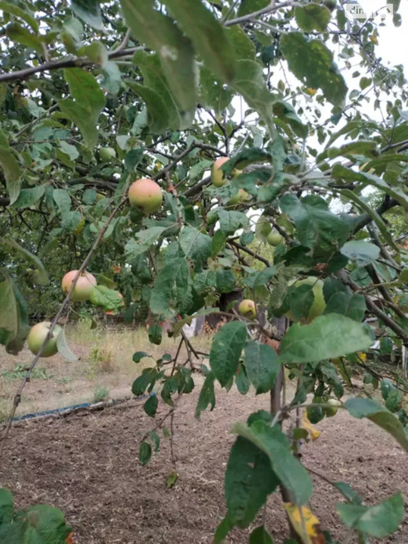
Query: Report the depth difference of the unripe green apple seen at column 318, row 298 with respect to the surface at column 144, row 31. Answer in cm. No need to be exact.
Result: 37
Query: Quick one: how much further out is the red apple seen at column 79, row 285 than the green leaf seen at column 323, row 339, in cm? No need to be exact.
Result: 44
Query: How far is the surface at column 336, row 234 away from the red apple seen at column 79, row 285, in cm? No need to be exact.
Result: 51
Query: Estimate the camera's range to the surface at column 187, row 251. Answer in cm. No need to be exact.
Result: 93
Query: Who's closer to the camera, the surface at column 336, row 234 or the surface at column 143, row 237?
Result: surface at column 336, row 234
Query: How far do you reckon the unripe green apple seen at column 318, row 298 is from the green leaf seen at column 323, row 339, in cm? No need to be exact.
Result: 30
